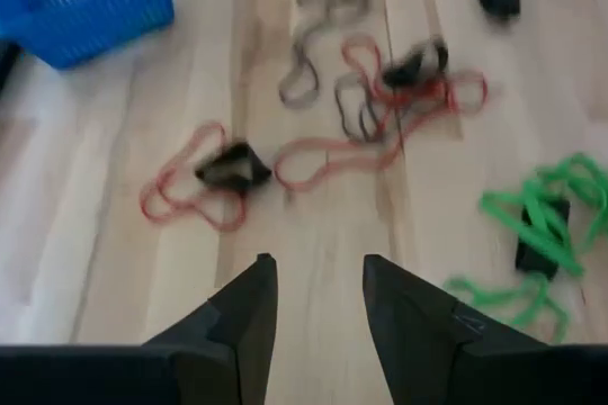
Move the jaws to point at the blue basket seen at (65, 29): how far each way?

20.2 cm to the left and 9.2 cm up to line up with the blue basket.

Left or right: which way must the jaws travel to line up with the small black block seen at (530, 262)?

My answer: right.

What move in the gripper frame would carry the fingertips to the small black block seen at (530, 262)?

The TCP reaches the small black block seen at (530, 262) after a tool-frame translation of 13.2 cm to the right, 4.8 cm down and 9.2 cm forward.

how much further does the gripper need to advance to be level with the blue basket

24.5 cm more.

